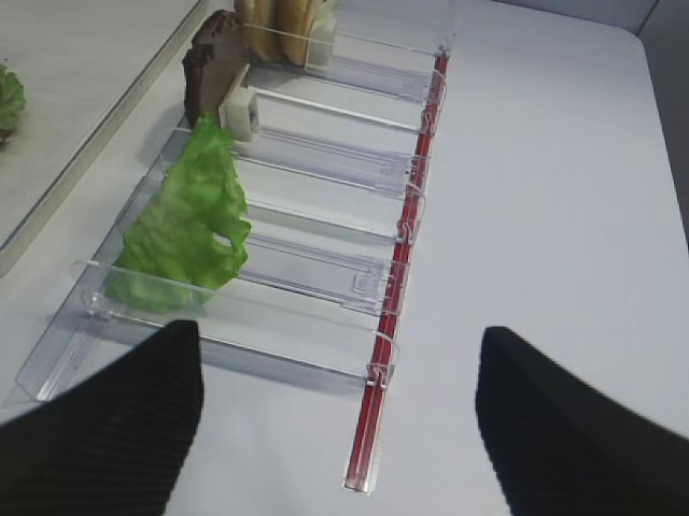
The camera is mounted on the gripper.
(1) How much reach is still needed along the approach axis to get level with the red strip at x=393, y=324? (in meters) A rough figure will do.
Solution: About 0.18 meters.
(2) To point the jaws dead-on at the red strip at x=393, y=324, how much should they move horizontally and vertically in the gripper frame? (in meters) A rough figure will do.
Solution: Move 0.03 meters to the right and 0.10 meters down.
